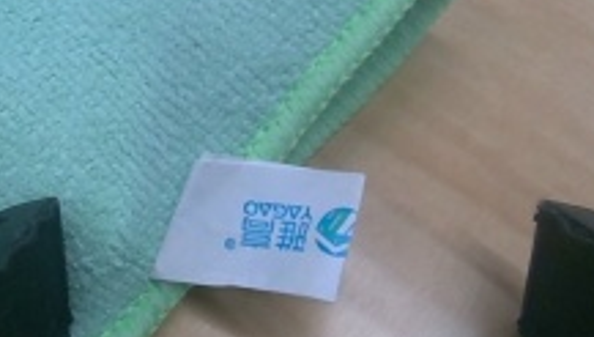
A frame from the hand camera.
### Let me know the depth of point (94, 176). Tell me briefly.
The range from the camera to point (94, 176) is 9.2 cm.

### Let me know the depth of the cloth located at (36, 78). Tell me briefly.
The range from the camera to the cloth located at (36, 78) is 9.8 cm.

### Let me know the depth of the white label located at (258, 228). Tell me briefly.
The range from the camera to the white label located at (258, 228) is 8.7 cm.

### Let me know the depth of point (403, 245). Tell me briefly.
The range from the camera to point (403, 245) is 11.0 cm.

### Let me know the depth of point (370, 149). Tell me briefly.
The range from the camera to point (370, 149) is 12.0 cm.

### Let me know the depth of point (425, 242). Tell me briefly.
The range from the camera to point (425, 242) is 11.1 cm.

